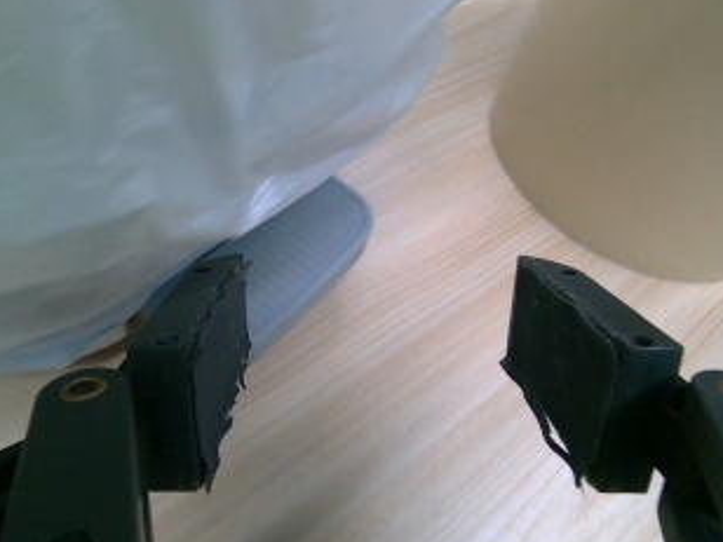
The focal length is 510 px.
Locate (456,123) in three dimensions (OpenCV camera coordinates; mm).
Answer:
(42, -67, 231)

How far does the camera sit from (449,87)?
0.244 meters

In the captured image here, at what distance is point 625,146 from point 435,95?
91 millimetres

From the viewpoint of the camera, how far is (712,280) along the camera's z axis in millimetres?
211

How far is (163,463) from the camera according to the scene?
2.75 inches

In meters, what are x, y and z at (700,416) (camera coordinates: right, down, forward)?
(0.042, 0.018, 0.064)

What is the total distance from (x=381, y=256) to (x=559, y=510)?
9.5 cm

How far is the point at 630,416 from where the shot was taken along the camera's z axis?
0.074 meters

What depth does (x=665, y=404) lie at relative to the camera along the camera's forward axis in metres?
0.073

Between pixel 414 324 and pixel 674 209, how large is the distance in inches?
4.05

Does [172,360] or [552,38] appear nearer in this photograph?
[172,360]

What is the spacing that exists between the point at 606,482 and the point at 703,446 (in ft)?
0.060

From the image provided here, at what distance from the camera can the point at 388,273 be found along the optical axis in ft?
0.584

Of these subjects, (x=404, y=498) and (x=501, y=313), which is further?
(x=501, y=313)

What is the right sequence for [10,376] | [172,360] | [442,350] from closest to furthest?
[172,360], [10,376], [442,350]

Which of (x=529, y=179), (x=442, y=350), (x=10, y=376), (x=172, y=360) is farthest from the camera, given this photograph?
(x=529, y=179)

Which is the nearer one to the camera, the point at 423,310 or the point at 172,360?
the point at 172,360

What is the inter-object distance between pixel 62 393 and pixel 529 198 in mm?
192

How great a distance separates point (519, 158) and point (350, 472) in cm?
14.5

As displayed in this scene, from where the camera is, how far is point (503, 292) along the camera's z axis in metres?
0.186

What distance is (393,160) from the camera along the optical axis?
20.9 centimetres

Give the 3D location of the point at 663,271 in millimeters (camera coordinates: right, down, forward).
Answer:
(119, 0, 206)

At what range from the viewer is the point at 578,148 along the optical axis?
0.192 m
